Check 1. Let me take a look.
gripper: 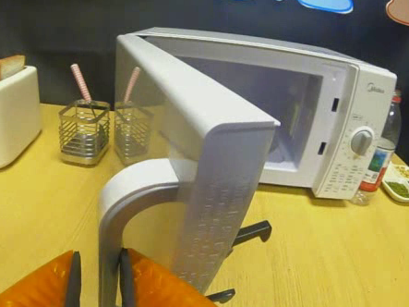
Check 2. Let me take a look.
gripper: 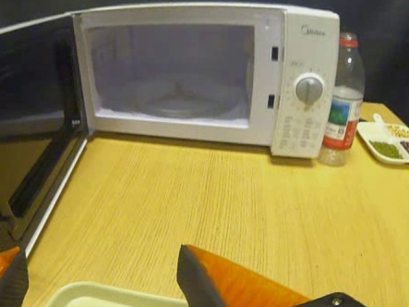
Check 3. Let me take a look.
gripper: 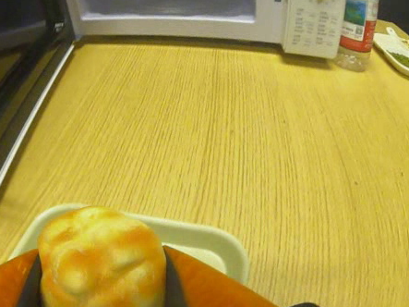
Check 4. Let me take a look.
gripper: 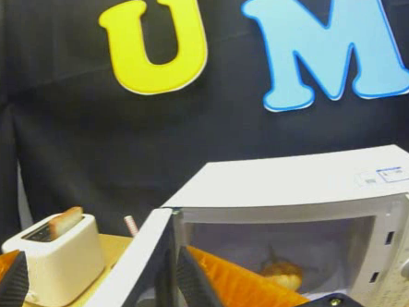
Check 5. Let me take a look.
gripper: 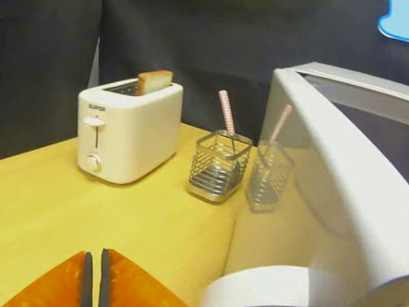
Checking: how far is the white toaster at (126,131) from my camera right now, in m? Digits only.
0.446

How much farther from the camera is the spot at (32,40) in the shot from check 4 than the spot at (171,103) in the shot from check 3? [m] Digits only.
0.483

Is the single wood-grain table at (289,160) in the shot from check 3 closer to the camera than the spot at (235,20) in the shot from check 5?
yes

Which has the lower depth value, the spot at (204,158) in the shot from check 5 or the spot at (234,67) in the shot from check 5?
spot at (204,158) in the shot from check 5

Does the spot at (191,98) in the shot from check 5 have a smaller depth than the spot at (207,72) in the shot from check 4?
no

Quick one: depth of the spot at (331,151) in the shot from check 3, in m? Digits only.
0.280

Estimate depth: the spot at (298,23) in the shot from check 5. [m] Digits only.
0.630

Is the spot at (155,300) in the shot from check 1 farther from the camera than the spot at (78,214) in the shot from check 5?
no

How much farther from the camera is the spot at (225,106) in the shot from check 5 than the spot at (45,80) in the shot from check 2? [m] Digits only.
0.266

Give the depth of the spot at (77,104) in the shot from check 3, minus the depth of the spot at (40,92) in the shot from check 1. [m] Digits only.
-0.438

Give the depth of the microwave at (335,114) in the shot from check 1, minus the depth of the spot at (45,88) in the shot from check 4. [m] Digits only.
-0.398

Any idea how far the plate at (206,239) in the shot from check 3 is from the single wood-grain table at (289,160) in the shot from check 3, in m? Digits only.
0.120

